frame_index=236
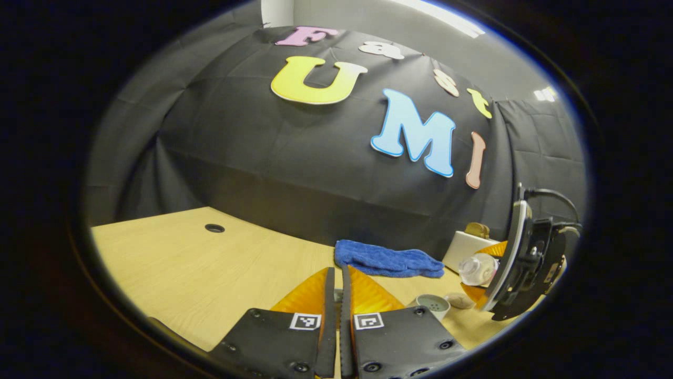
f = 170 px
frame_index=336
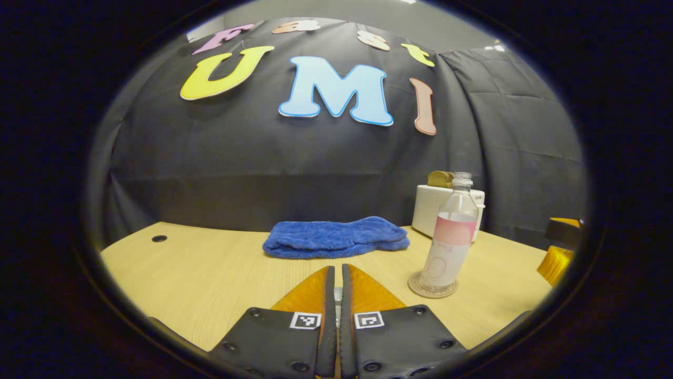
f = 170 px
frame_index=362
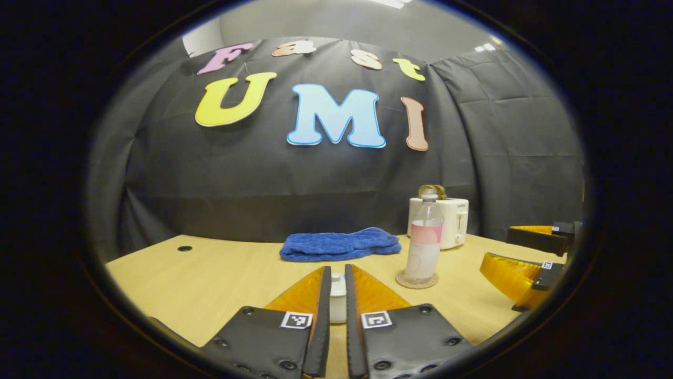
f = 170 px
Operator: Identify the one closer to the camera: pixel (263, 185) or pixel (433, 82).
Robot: Checking pixel (263, 185) against pixel (433, 82), the one with less depth is pixel (263, 185).
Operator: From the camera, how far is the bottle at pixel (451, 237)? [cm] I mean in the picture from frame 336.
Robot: The bottle at pixel (451, 237) appears at a camera distance of 17.6 centimeters.
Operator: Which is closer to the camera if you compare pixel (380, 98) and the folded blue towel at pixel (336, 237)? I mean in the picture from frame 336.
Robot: When pixel (380, 98) and the folded blue towel at pixel (336, 237) are compared by distance to the camera, the closer is the folded blue towel at pixel (336, 237).
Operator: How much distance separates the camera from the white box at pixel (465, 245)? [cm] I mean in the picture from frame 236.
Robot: The distance between the lens and the white box at pixel (465, 245) is 45.8 centimeters.
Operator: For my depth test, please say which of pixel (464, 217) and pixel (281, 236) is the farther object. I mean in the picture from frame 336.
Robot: Measured from the camera, the farther of pixel (464, 217) and pixel (281, 236) is pixel (281, 236).
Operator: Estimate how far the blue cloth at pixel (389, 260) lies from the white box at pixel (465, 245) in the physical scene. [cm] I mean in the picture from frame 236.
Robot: The vector from the white box at pixel (465, 245) to the blue cloth at pixel (389, 260) has a length of 32.2 centimeters.
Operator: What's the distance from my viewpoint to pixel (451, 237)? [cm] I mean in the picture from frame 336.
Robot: Pixel (451, 237) appears at a camera distance of 17.6 centimeters.
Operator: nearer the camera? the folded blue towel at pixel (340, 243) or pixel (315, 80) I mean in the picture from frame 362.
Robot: Between the folded blue towel at pixel (340, 243) and pixel (315, 80), the one closer to the camera is the folded blue towel at pixel (340, 243).
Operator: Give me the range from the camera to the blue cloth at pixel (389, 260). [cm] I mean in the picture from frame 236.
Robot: Seen from the camera, the blue cloth at pixel (389, 260) lies at a depth of 43.0 centimeters.
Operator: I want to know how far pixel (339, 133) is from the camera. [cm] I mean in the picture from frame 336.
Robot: The photo places pixel (339, 133) at a depth of 48.9 centimeters.
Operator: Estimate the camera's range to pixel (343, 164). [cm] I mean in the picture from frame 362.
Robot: Seen from the camera, pixel (343, 164) lies at a depth of 60.4 centimeters.
